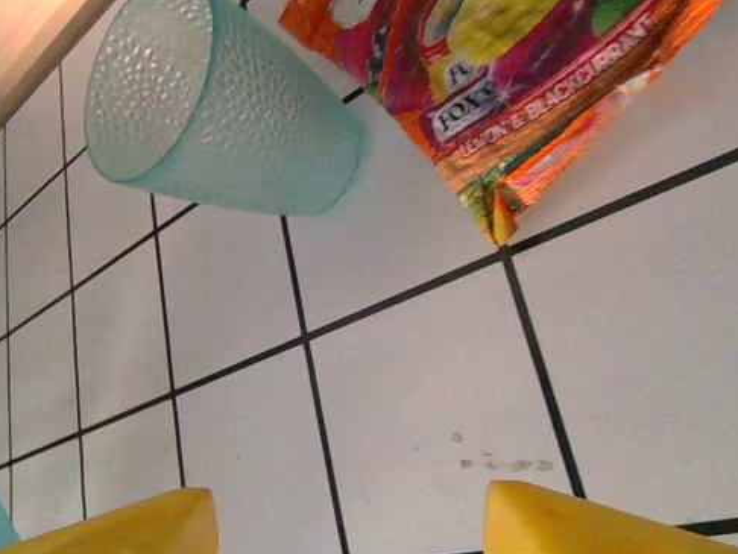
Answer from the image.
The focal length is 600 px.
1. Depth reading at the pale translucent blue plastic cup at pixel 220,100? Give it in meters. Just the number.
0.189
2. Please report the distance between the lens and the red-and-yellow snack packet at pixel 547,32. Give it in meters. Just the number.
0.196
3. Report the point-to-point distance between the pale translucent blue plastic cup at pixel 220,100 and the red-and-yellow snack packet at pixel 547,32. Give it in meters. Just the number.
0.106
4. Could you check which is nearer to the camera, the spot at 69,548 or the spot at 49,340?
spot at 69,548
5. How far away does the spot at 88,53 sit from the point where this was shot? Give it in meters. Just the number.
0.443
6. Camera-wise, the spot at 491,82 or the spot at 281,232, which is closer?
spot at 491,82
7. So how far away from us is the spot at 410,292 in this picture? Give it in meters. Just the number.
0.244
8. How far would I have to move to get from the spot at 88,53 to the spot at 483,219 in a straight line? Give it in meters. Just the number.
0.372
